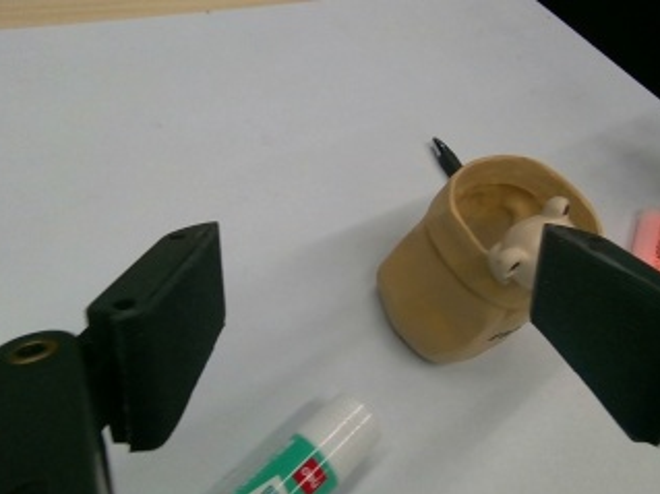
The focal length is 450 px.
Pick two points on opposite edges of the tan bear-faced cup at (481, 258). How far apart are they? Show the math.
True size ≈ 10.7 cm
Edge pixels: (410, 344), (553, 172)
Size in pixels = √((553 − 410)² + (344 − 172)²) = 224 px
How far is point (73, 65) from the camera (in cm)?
27.9
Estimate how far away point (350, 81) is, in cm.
34.3
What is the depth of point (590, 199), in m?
0.34
